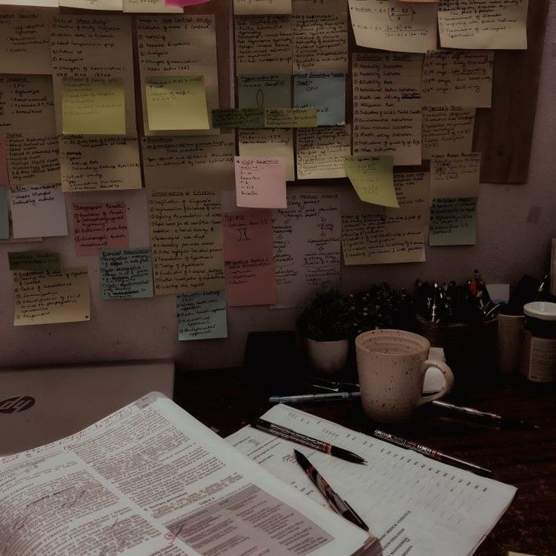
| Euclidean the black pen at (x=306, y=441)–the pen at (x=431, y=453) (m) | 0.136 |
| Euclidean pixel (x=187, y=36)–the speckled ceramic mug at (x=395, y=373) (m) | 0.488 |
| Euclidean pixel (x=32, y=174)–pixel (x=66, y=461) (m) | 0.400 |
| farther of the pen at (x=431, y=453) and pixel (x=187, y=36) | pixel (x=187, y=36) |
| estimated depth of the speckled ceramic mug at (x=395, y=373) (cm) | 97.3 |
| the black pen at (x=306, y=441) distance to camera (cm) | 93.9 |
